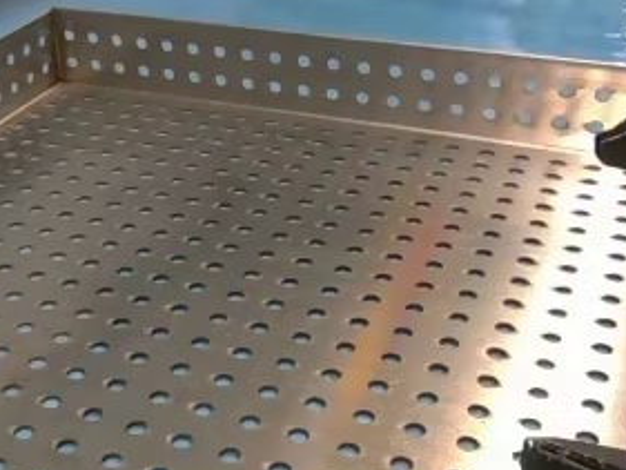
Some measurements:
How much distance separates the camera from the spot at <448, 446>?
263 mm
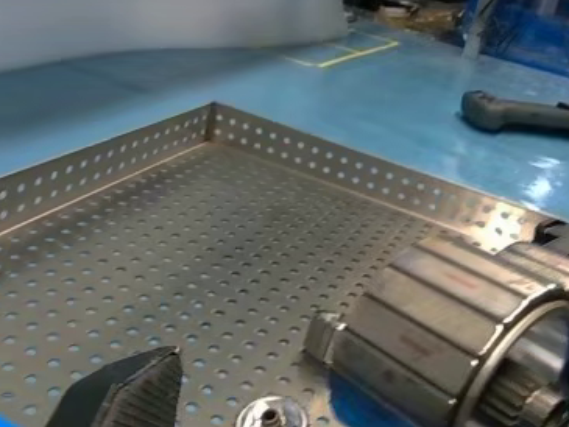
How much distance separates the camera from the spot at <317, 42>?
1039 mm
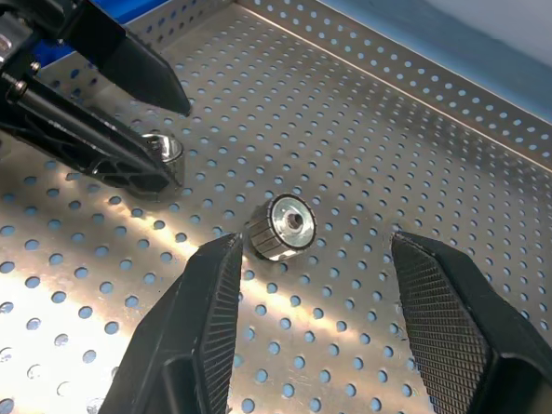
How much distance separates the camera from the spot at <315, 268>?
249 mm
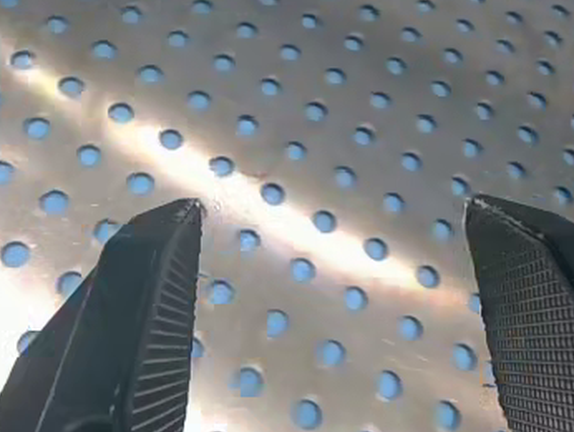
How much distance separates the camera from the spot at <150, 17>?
200 mm
